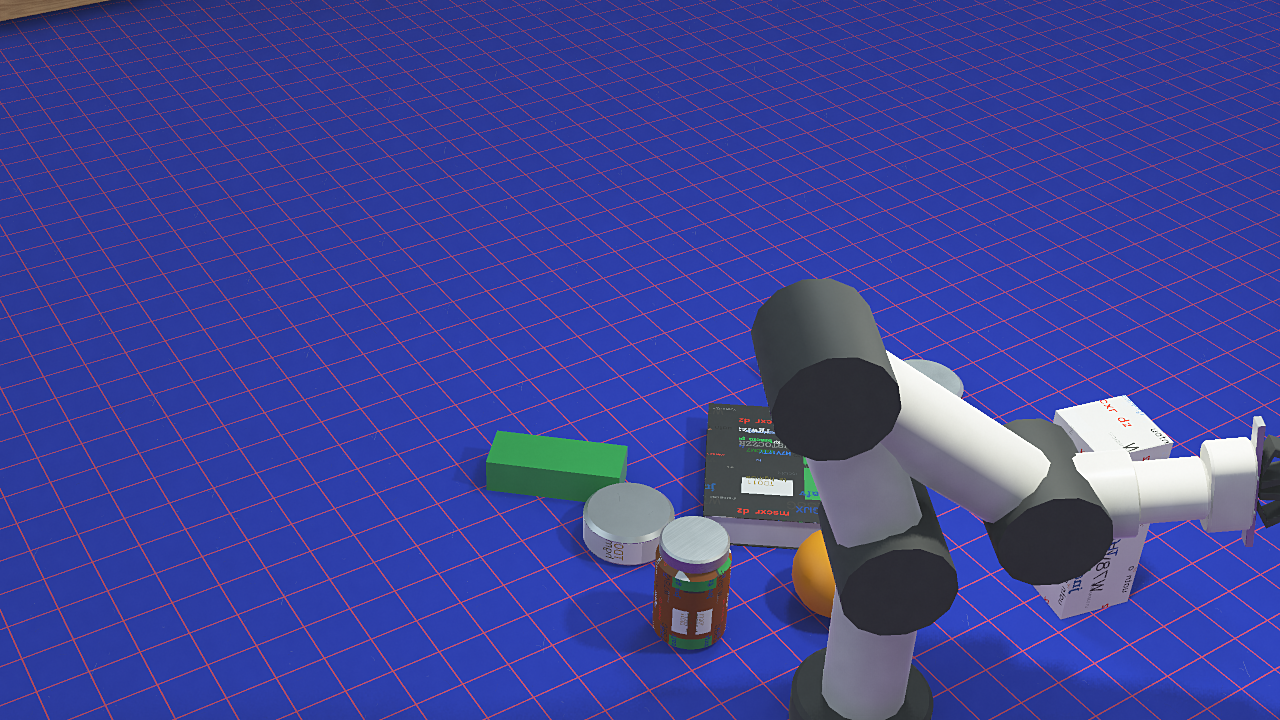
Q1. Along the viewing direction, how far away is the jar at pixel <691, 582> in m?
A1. 1.33

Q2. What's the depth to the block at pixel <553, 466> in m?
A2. 1.53

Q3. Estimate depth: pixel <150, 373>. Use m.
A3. 1.69

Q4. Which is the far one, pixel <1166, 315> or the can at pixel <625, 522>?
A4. pixel <1166, 315>

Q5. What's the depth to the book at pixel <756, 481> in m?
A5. 1.52

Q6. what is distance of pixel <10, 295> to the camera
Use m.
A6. 1.80

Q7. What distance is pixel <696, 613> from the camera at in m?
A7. 1.35

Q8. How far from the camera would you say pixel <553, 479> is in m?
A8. 1.53

